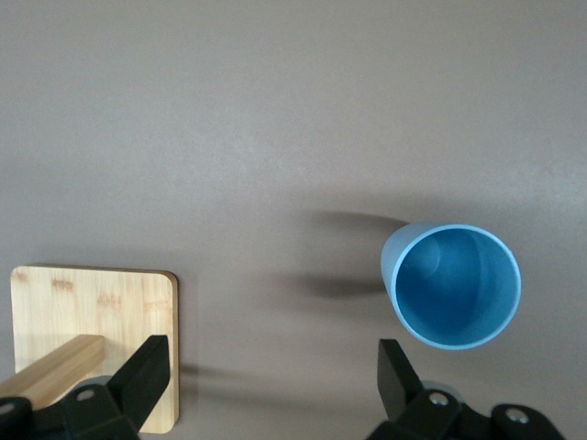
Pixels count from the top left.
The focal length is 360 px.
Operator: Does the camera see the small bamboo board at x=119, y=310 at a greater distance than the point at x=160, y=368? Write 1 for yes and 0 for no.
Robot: 1
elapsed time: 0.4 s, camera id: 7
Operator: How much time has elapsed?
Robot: 0.4 s
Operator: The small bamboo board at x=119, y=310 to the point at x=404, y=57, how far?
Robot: Roughly 13.5 inches in a straight line.
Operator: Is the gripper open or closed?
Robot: Open
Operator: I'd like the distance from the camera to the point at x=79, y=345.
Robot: Roughly 12.5 inches.
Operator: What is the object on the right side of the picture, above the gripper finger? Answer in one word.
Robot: Cup
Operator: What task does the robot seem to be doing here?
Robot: Handling a wooden mug stand
